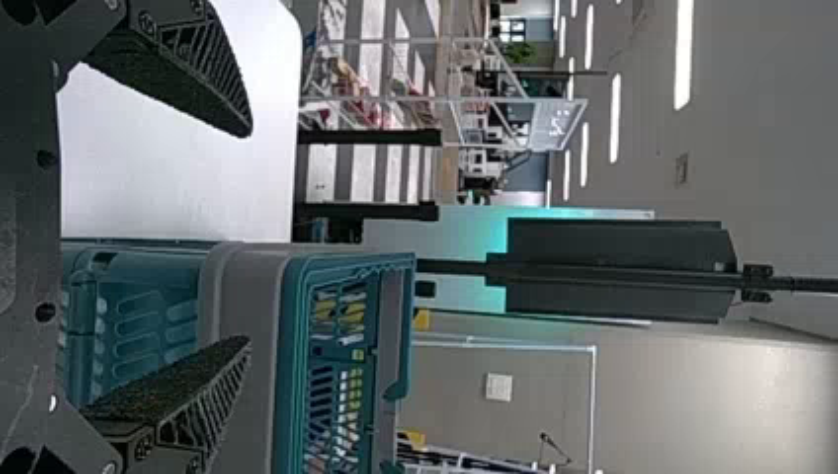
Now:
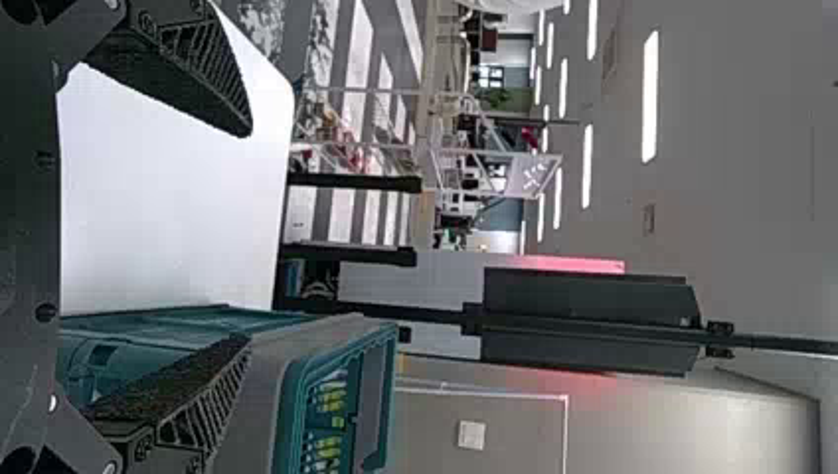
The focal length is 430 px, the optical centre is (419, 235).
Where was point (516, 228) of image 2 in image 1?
[542, 188]
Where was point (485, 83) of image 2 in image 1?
[506, 38]
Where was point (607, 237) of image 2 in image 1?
[637, 191]
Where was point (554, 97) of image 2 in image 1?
[579, 48]
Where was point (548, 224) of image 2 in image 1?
[574, 181]
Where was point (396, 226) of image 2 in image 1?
[418, 186]
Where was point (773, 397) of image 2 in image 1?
[810, 344]
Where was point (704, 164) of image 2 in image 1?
[743, 107]
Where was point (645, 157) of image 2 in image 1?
[677, 104]
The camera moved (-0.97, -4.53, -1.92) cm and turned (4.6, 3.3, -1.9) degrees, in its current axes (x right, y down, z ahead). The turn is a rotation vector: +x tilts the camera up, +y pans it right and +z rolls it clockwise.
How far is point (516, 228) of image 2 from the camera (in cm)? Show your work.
Match in image 1: (542, 188)
Lens distortion: small
Corrected for the turn = (542, 188) rotated by (-4.6, -3.3, 1.9) degrees = (516, 227)
Disparity in y = 227 − 228 = -1 px, too small to triangulate
Depth ≈ 595.6 cm
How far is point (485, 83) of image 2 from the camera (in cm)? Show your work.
Match in image 1: (506, 38)
Lens distortion: small
Corrected for the turn = (506, 38) rotated by (-4.6, -3.3, 1.9) degrees = (484, 83)
Disparity in x = 484 − 485 = -1 px, too small to triangulate
Depth ≈ 584.8 cm
